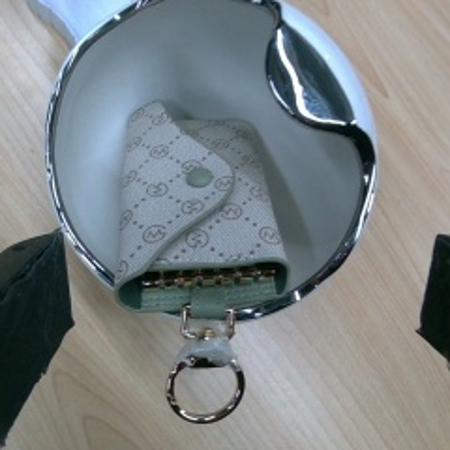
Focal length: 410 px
- Estimate the grey patterned pouch's real width, not how big it looks in the image.
- Approximately 0.059 metres.
- How far back from the lens is the grey patterned pouch?
- Approximately 0.142 metres.
